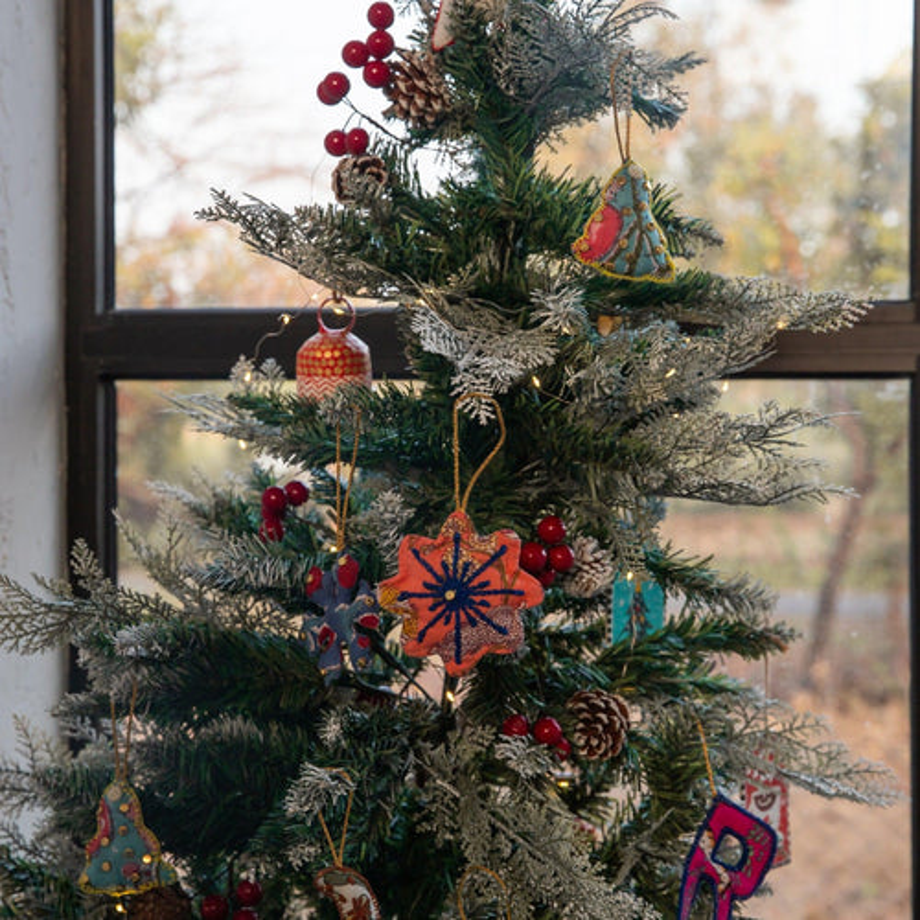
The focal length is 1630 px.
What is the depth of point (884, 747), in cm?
141.2
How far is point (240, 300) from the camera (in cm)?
145.0
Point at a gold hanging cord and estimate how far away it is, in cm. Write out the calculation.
Pixel: (457, 448)
Endpoints: (460, 510), (484, 394)
Apparent size = sqrt((484 - 460)^2 + (510 - 394)^2) = 118 px
Real size: about 7.4 cm
Distance = focal length * real size / apparent size = 1630 * 7.4 / 118 = 102.2 cm
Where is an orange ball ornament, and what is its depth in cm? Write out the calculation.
Pixel: (332, 357)
Endpoints: (315, 398), (352, 306)
Apparent size = sqrt((352 - 315)^2 + (398 - 306)^2) = 99 px
Real size: about 6.7 cm
Distance = focal length * real size / apparent size = 1630 * 6.7 / 99 = 110.3 cm
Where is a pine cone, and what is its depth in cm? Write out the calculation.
Pixel: (418, 91)
Endpoints: (411, 52), (424, 127)
Apparent size = sqrt((424 - 411)^2 + (127 - 52)^2) = 76 px
Real size: about 4.9 cm
Distance = focal length * real size / apparent size = 1630 * 4.9 / 76 = 105.1 cm
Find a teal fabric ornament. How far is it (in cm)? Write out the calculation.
Pixel: (124, 849)
Endpoints: (115, 779), (129, 893)
Apparent size = sqrt((129 - 115)^2 + (893 - 779)^2) = 115 px
Real size: about 7.3 cm
Distance = focal length * real size / apparent size = 1630 * 7.3 / 115 = 103.5 cm
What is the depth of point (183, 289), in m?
1.455
